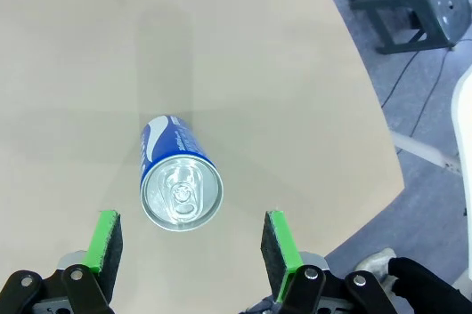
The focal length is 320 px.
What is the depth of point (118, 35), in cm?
28.4
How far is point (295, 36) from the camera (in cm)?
31.1
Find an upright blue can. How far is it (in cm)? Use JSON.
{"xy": [179, 177], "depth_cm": 19.5}
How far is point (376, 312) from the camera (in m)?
0.077
